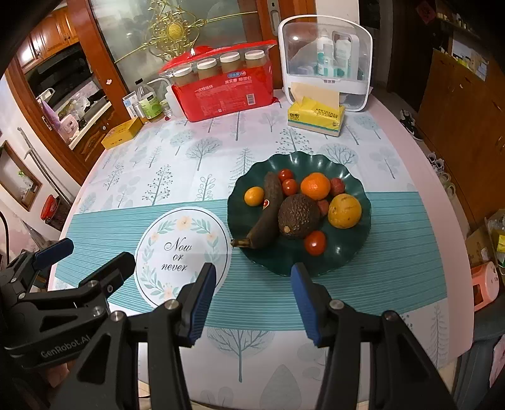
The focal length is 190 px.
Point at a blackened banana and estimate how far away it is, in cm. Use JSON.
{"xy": [268, 214], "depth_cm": 28.2}
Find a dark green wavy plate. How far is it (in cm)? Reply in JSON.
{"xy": [347, 252], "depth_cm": 24.9}
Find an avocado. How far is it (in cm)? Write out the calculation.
Pixel: (298, 216)
Opposite edges: (288, 238), (309, 197)
Apparent span = sqrt((309 - 288)^2 + (238 - 197)^2) = 46 px
Actual span ≈ 6.4 cm
Depth = focal length * actual span / apparent span = 190 * 6.4 / 46 = 26.4 cm
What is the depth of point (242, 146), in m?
0.434
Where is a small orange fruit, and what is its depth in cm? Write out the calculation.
Pixel: (254, 196)
Opposite edges: (253, 186), (253, 206)
Apparent span = 206 - 186 = 20 px
Actual span ≈ 3.3 cm
Depth = focal length * actual span / apparent span = 190 * 3.3 / 20 = 31.4 cm
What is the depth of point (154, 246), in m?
0.331
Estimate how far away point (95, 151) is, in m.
1.137
